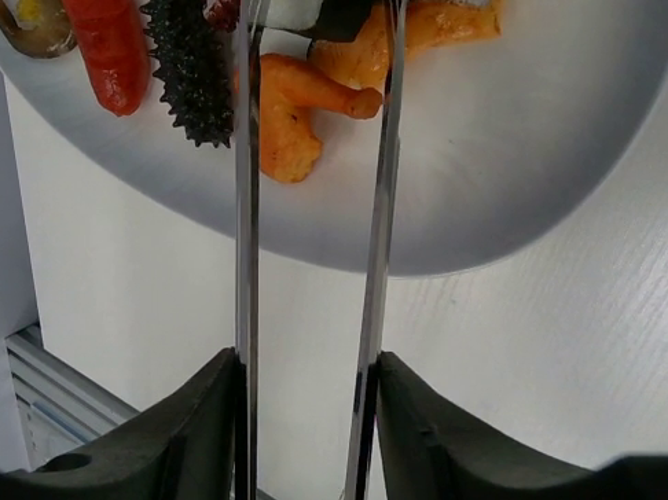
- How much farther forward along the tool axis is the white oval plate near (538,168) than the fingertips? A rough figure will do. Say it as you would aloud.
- Six centimetres
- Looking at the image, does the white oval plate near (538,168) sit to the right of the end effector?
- Yes
